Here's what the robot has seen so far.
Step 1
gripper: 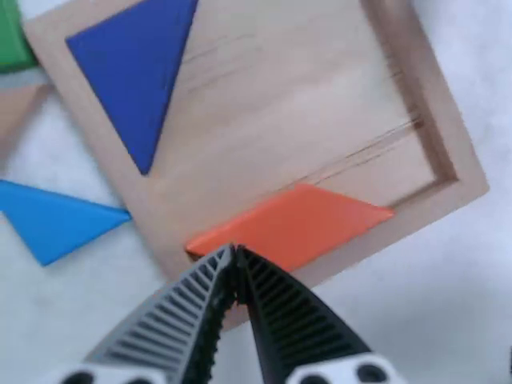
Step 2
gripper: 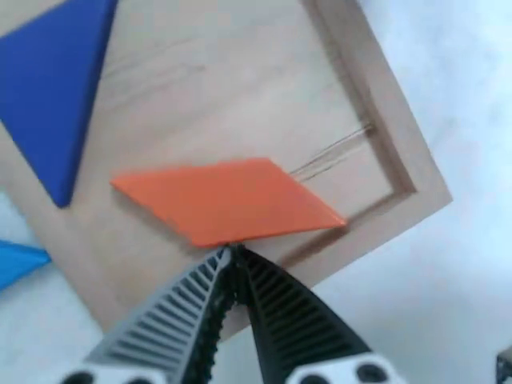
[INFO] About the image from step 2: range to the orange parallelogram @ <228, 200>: 4.5 inches
